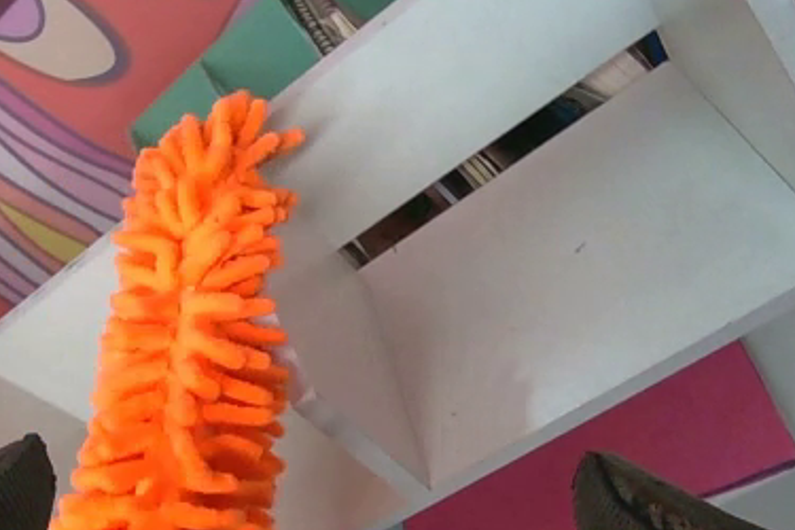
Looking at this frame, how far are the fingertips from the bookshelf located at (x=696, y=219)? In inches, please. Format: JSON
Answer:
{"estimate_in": 10.3}
